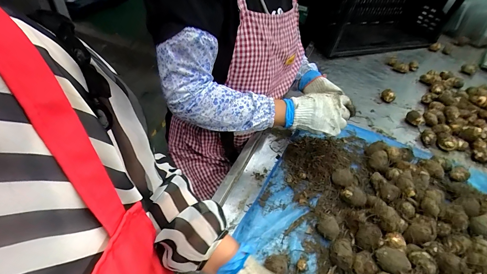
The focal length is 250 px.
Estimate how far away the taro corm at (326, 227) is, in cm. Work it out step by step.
Opposite edges: (328, 214), (328, 239)
True span ≈ 5.0 cm
Span in pixels = 239 − 214 = 25 px
Distance from the camera = focal length × true span / span in pixels = 250 × 5.0 / 25 = 50.0 cm
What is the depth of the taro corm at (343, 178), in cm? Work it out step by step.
Opposite edges: (331, 177), (354, 177)
True span ≈ 5.2 cm
Span in pixels = 354 − 331 = 23 px
Distance from the camera = focal length × true span / span in pixels = 250 × 5.2 / 23 = 56.5 cm
